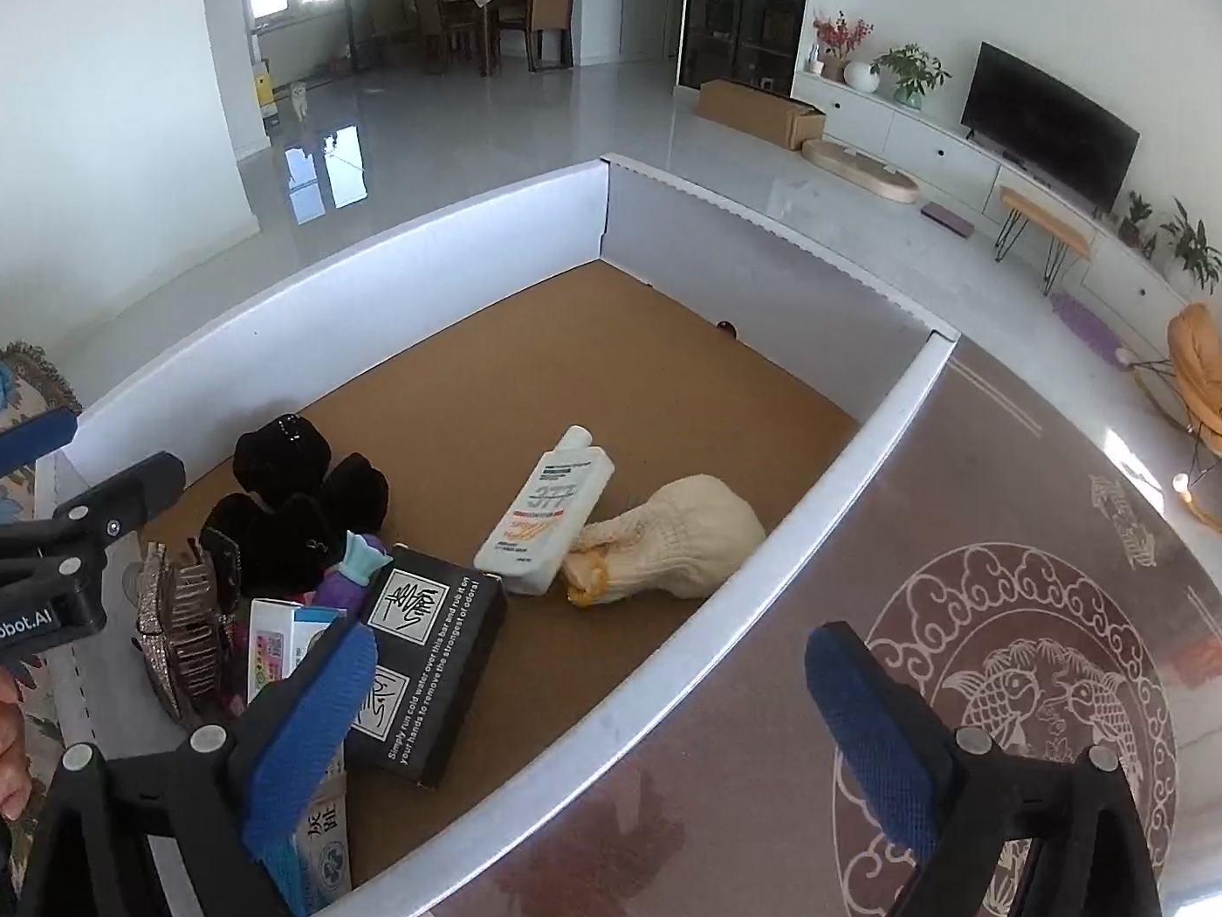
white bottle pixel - (545, 514)
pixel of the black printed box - (423, 658)
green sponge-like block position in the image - not found
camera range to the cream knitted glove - 0.244m
